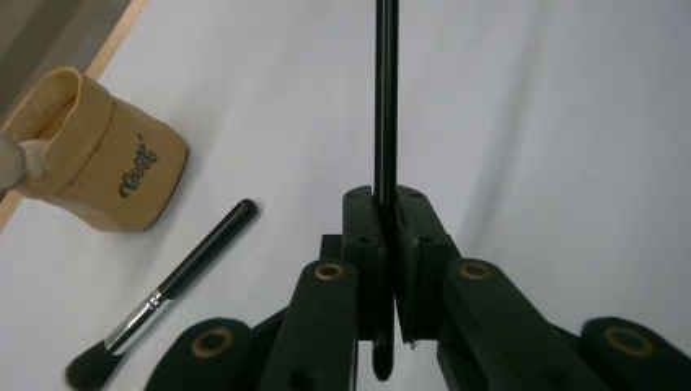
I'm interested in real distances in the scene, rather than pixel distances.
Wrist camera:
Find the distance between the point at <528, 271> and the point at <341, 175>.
They're about 10.1 centimetres apart.

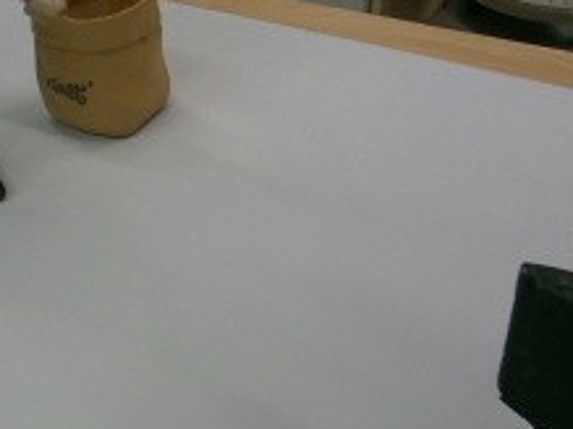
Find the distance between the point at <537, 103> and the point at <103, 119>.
They're about 26.6 centimetres apart.

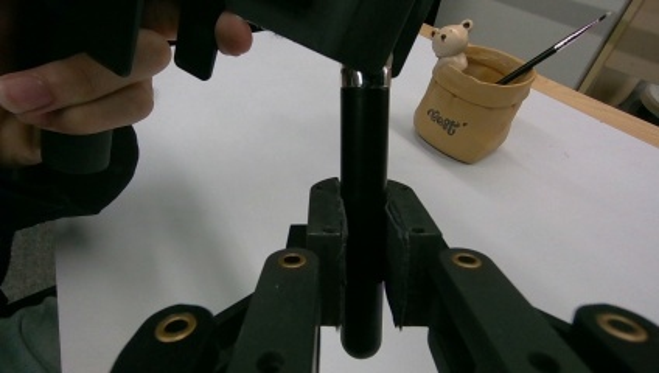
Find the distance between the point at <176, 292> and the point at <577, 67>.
They're about 151.6 centimetres apart.

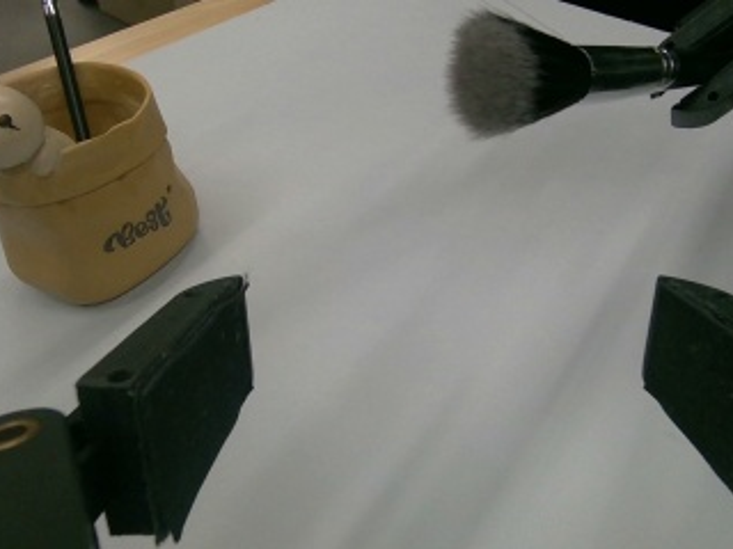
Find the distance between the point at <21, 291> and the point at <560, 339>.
They're about 25.3 centimetres apart.

